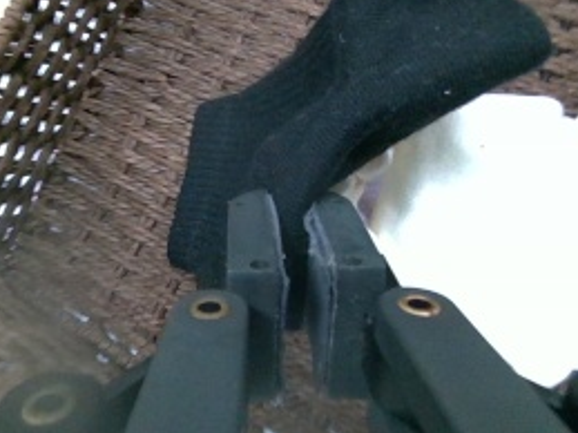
Measured from the camera, the closer of the point at x=503, y=128 and the point at x=199, y=322 is the point at x=199, y=322.
Seen from the camera, the point at x=166, y=27 lies at a depth of 230 mm.
Looking through the camera, the point at x=92, y=340 is about 210 mm away.
From where the picture was taken, the point at x=496, y=146 is about 149 mm away.
The depth of the point at x=530, y=126 is 150 mm.
The estimated depth of the point at x=489, y=175 from the camera is 152 mm.
The distance of the point at x=489, y=175 from the point at x=92, y=340 is about 172 mm.
